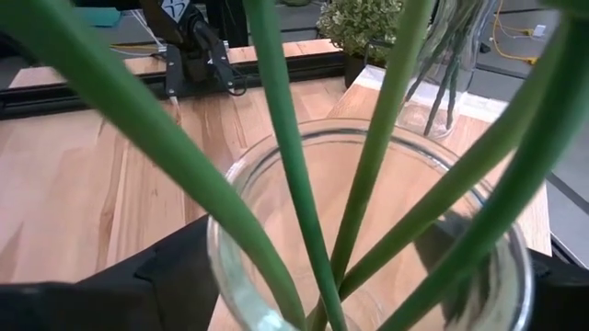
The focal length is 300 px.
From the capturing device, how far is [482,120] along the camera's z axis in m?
0.296

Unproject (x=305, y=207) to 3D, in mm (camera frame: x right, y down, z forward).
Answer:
(1, 10, 70)

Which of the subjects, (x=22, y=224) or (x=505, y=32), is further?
(x=505, y=32)

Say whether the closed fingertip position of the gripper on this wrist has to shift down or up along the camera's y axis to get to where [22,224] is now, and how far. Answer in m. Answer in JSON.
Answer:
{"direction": "down", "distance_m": 0.056}

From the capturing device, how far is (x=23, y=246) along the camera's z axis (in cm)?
34.7

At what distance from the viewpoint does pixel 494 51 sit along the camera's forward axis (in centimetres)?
267.4

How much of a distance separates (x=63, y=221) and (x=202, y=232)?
0.401 meters

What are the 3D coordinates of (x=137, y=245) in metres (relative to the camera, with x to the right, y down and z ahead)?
(-0.194, 0.096, 0.353)

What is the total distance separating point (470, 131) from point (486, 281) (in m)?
0.253

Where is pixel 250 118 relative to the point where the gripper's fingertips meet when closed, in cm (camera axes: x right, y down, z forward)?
(-9.9, -10.3, 42.3)

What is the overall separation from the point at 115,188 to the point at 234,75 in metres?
0.302

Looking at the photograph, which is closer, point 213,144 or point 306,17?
point 213,144

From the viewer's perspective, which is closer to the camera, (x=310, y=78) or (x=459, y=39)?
(x=459, y=39)

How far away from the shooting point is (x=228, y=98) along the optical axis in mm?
570

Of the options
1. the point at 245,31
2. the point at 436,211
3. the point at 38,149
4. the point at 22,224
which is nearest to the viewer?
the point at 436,211

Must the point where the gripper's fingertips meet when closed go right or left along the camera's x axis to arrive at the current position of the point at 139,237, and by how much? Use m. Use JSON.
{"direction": "left", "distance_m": 0.207}

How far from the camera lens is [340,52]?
0.666 metres

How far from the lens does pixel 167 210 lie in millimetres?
390

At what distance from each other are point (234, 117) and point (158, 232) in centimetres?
24.4

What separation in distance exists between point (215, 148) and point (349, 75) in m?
0.290

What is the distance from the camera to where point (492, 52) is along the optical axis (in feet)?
8.692

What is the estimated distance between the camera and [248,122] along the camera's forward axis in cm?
52.3

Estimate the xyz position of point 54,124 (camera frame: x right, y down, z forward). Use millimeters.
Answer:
(-418, -69, 500)

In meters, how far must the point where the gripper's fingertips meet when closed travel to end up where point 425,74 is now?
0.195

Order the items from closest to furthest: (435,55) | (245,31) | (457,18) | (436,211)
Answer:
(436,211) < (457,18) < (435,55) < (245,31)

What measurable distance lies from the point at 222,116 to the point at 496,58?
2896 mm

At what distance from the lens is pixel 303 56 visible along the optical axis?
660 mm
